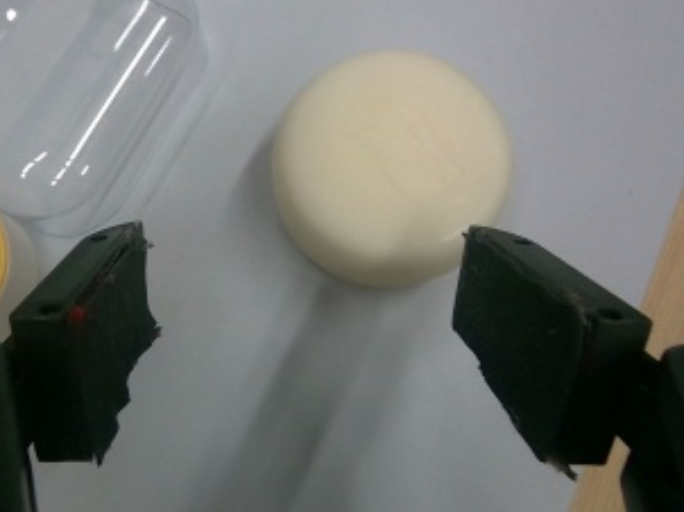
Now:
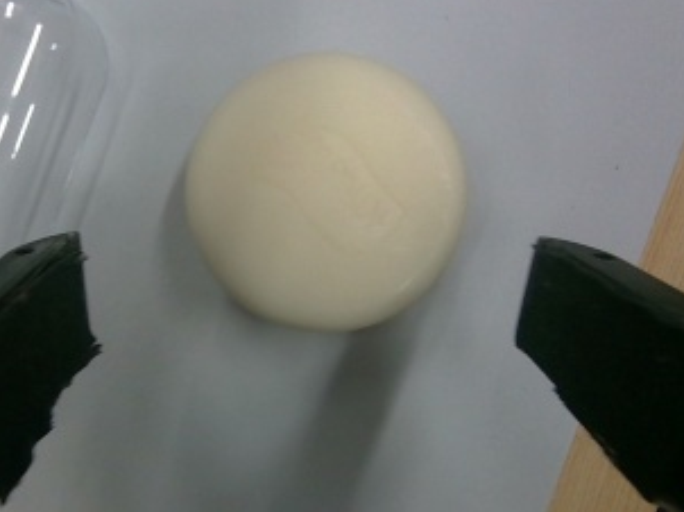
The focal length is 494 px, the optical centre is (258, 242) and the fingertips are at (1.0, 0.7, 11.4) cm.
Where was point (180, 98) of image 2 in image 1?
[270, 87]
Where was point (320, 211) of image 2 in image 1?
[394, 160]
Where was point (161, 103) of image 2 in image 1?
[254, 89]
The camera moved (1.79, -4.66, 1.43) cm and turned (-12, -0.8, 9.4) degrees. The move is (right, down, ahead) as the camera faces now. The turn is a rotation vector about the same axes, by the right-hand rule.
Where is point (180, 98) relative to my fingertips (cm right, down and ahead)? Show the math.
Same point in image 1: (270, 87)
Lens distortion: small
Without the rotation = (270, 87) rotated by (12, 0.8, -9.4) degrees = (241, -37)
Shift in y = -37 - 98 = -135 px
Pixels from centre = -37 - 242 = -279 px
Depth = (focal length * move down - pixels from centre * move ahead) / shift = (494 * (-4.66) - (-279) * 1.43) / (-135) = (-2302.04 - (-398.97)) / (-135) = -1903.07 / (-135) = 14.1 cm
Right of the camera = (x - centre x) * depth / focal length = (180 - 258) * 14.1 / 494 = -2.2 cm
Down from the camera = (y - centre y) * depth / focal length = (98 - 242) * 14.1 / 494 = -4.1 cm
Offset = (right, down, depth) - fingertips = (-2.2, -4.1, 14.1) - (1.0, 0.7, 11.4) = (-3.2, -4.8, 2.7) cm
Between the fingers? no
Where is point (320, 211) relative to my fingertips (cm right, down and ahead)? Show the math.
Same point in image 1: (394, 160)
Lens distortion: small
Without the rotation = (394, 160) rotated by (12, 0.8, -9.4) degrees = (385, 24)
Shift in y = 24 - 211 = -187 px
Pixels from centre = 24 - 242 = -218 px
Depth = (focal length * move down - pixels from centre * move ahead) / shift = (494 * (-4.66) - (-218) * 1.43) / (-187) = (-2302.04 - (-311.74)) / (-187) = -1990.3 / (-187) = 10.6 cm
Right of the camera = (x - centre x) * depth / focal length = (320 - 258) * 10.6 / 494 = 1.3 cm
Down from the camera = (y - centre y) * depth / focal length = (211 - 242) * 10.6 / 494 = -0.7 cm
Offset = (right, down, depth) - fingertips = (1.3, -0.7, 10.6) - (1.0, 0.7, 11.4) = (0.3, -1.4, -0.8) cm
Between the fingers? maybe
